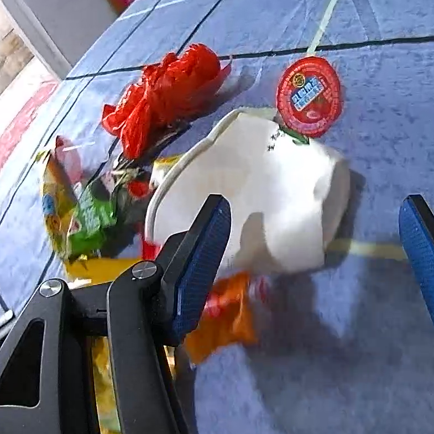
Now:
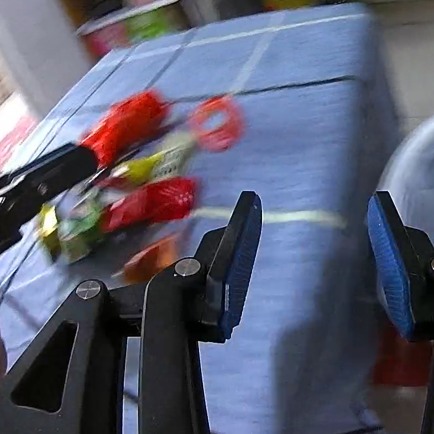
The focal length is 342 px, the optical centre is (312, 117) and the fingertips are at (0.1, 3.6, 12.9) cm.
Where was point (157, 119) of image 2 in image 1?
[211, 84]
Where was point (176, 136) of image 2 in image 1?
[240, 110]
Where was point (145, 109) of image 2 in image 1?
[192, 71]
